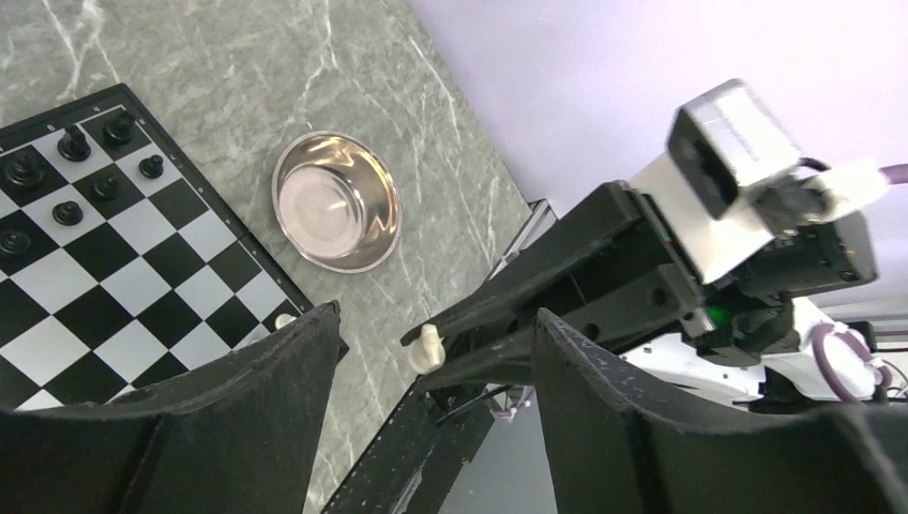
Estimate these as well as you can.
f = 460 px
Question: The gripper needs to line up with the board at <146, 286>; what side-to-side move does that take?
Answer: It's 218 mm left.

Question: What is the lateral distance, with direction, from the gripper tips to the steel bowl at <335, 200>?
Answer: Should be 117 mm left.

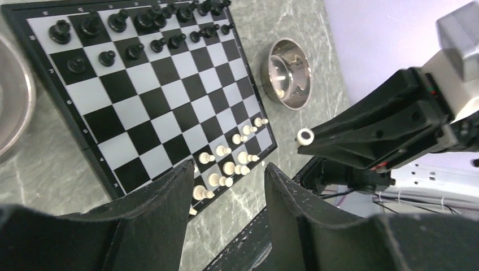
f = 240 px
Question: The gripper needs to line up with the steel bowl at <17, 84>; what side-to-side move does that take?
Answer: It's 182 mm left.

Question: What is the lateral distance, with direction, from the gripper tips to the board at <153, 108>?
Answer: Should be 99 mm left.

